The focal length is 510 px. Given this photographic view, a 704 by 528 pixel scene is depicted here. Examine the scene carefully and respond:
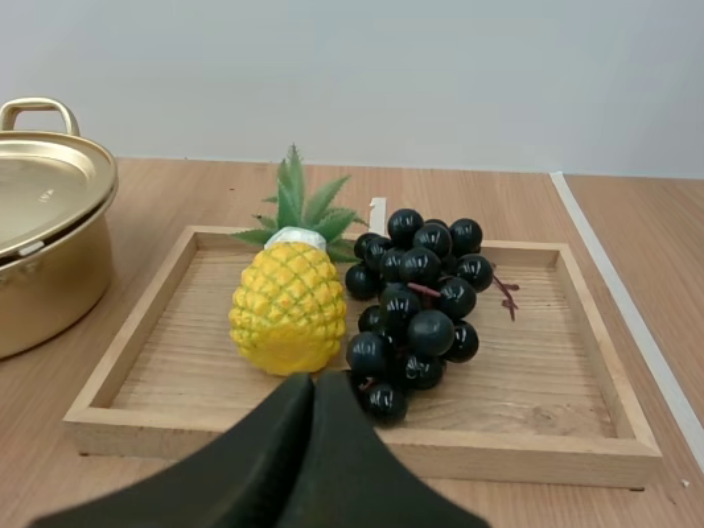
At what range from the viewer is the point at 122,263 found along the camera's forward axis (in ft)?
1.196

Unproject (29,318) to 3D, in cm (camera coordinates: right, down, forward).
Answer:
(-17.2, 2.9, 28.1)

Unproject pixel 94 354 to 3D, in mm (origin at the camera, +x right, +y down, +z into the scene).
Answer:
(-146, 51, 296)

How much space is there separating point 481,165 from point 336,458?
17.20 inches

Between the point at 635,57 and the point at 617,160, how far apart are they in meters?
0.093

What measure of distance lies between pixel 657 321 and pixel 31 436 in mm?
354

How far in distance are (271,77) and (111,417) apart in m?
0.314

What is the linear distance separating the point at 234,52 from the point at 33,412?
311 mm

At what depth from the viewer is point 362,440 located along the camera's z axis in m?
0.082

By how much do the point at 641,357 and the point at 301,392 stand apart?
259mm

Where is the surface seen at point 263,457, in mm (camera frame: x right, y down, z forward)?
(-12, 27, 73)

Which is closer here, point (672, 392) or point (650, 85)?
point (672, 392)

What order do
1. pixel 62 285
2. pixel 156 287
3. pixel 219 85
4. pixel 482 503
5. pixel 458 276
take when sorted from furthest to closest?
pixel 219 85 > pixel 156 287 > pixel 62 285 > pixel 458 276 > pixel 482 503

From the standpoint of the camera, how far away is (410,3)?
15.61 inches

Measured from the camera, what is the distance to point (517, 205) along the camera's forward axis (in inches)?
16.77

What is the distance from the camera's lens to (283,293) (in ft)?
0.789

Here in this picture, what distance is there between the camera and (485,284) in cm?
26.2

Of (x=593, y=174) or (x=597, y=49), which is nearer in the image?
(x=597, y=49)

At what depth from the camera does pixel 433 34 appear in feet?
1.344

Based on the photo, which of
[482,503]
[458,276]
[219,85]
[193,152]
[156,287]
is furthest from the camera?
[193,152]

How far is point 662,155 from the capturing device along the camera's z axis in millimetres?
453

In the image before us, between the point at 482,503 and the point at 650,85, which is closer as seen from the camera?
the point at 482,503

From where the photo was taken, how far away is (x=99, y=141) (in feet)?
1.619
